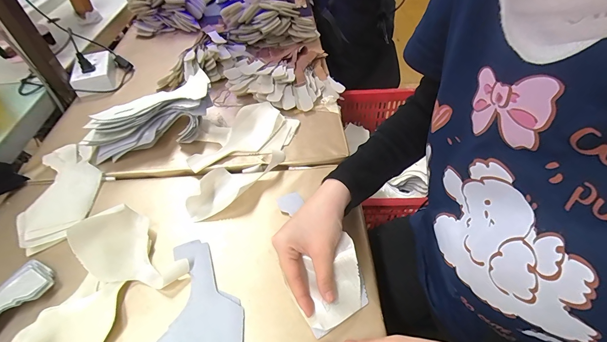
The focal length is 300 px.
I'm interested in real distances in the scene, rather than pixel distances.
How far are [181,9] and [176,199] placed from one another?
61.9 centimetres

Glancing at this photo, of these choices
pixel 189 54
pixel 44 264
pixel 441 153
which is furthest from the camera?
pixel 189 54

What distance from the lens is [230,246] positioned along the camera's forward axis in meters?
0.390

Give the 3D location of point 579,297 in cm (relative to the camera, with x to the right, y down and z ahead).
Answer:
(16.9, 7.7, 18.5)

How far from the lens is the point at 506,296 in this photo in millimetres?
239

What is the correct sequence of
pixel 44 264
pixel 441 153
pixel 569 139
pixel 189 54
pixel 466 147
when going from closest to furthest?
1. pixel 569 139
2. pixel 466 147
3. pixel 441 153
4. pixel 44 264
5. pixel 189 54

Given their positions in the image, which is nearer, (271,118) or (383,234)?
(383,234)

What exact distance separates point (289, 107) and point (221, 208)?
234mm

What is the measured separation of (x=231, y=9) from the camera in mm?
681

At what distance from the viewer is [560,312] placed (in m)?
0.201

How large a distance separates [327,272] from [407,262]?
16.8cm

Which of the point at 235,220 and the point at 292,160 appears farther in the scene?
the point at 292,160

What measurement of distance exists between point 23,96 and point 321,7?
0.769m

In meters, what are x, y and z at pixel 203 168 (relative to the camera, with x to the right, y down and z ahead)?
(-0.156, -0.003, 0.471)

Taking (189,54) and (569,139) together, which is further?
(189,54)

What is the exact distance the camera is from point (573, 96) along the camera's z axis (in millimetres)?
195

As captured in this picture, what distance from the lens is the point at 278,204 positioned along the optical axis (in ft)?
1.420

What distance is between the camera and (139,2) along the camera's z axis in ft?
2.638

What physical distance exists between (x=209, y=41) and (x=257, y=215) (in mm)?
446

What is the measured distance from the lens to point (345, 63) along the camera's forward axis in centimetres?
96.7

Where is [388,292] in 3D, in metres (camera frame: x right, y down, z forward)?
(0.120, 0.170, 0.426)

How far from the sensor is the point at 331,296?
1.062ft

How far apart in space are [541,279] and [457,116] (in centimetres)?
14.9
